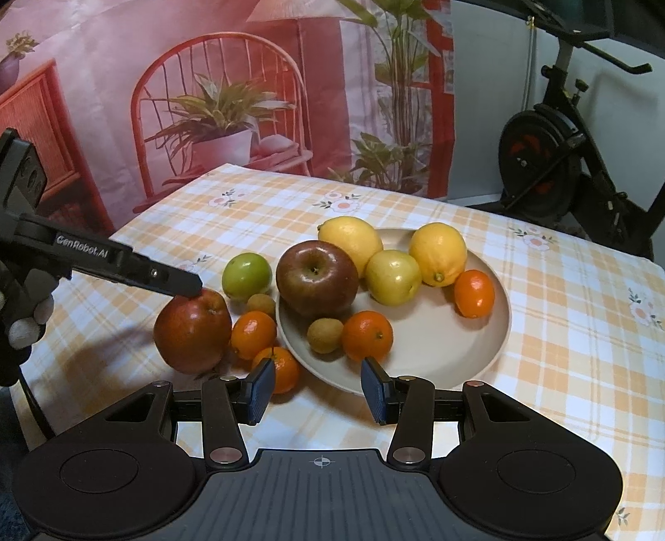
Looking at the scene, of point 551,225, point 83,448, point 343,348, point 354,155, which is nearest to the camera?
point 83,448

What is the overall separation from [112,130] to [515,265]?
75.5 cm

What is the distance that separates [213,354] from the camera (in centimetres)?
21.0

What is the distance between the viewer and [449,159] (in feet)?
3.113

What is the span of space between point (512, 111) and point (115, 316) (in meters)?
1.642

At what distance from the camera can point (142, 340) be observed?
0.851 feet

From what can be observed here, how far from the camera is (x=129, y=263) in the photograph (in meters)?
0.157

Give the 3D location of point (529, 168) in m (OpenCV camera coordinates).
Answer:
(0.813, -0.431, 1.049)

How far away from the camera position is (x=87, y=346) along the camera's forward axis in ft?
0.836

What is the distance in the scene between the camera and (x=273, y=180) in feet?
1.718

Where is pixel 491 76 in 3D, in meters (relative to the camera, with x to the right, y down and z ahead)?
(0.713, -0.874, 1.059)

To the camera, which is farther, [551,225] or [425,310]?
[551,225]

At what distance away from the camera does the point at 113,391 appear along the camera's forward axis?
0.213 metres

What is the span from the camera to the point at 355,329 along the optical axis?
21.2 centimetres

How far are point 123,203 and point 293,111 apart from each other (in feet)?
1.494

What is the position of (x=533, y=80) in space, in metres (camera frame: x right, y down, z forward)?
(0.978, -0.932, 1.055)

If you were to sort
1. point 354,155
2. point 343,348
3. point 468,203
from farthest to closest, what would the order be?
point 468,203 > point 354,155 > point 343,348

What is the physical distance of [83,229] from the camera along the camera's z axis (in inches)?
21.93

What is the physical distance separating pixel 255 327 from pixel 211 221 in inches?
10.22

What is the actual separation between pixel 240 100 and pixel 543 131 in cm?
106.6

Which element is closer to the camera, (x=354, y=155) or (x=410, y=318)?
(x=410, y=318)

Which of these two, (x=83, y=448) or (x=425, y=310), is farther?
(x=425, y=310)

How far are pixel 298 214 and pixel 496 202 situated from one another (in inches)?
48.11
